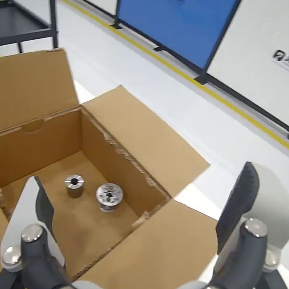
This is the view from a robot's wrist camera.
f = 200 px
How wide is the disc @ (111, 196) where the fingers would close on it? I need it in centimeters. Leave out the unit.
6.0

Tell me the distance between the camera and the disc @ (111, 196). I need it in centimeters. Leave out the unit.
47.0

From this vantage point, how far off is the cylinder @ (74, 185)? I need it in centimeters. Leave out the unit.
45.2

